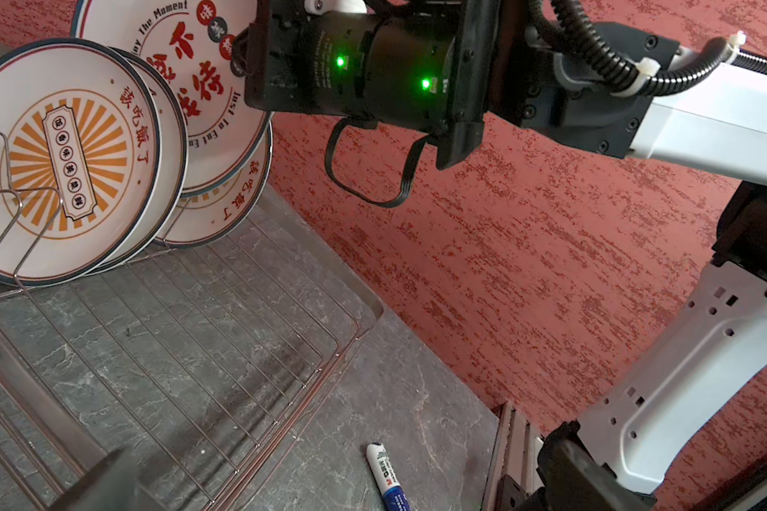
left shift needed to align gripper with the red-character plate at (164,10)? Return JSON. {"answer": true}
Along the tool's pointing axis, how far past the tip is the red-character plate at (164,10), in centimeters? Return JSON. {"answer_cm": 40.0}
